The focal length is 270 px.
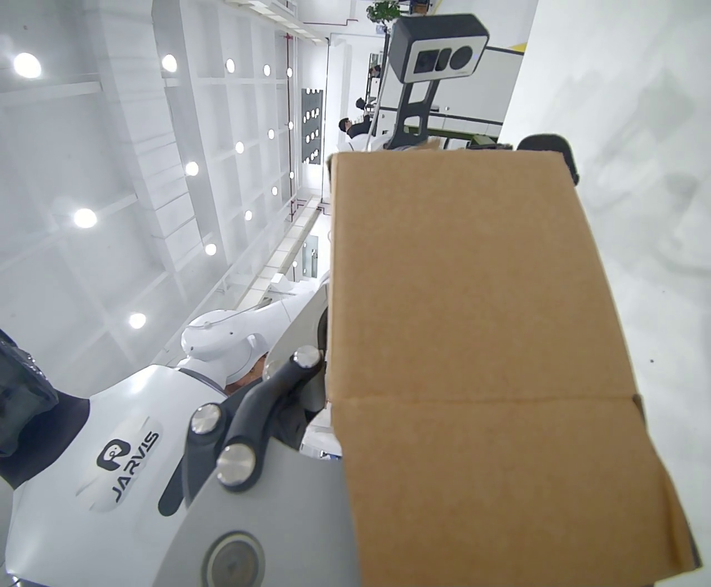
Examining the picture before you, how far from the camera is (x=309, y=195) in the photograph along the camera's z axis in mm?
6700

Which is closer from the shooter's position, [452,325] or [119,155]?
[452,325]

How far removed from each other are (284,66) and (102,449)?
25.281ft

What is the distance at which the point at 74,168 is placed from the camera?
3042mm

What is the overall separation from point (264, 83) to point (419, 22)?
22.312ft

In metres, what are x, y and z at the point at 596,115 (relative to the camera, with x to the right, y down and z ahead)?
(0.250, -0.162, 0.240)

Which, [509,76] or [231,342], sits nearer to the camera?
[231,342]

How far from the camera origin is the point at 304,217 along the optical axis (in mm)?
6646

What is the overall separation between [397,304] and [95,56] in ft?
16.48

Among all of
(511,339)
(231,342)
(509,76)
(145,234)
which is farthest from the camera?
(145,234)

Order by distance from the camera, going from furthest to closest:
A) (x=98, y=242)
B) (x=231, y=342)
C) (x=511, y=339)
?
(x=98, y=242), (x=231, y=342), (x=511, y=339)

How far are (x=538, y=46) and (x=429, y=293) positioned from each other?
48.7cm

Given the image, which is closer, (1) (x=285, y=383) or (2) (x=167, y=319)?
(1) (x=285, y=383)

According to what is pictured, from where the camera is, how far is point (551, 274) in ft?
0.22

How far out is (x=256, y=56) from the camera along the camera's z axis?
5129 mm

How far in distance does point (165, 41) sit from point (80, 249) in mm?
3221

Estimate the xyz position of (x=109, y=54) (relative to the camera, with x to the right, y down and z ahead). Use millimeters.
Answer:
(-2886, -2709, 2891)

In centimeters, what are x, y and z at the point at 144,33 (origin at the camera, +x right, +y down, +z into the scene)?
(-270.9, -325.0, 320.5)

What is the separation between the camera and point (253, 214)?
610.8 cm

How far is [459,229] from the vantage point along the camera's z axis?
0.244 feet

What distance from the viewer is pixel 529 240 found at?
7.1 centimetres

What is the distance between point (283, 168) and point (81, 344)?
17.350ft

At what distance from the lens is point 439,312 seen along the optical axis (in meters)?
0.07
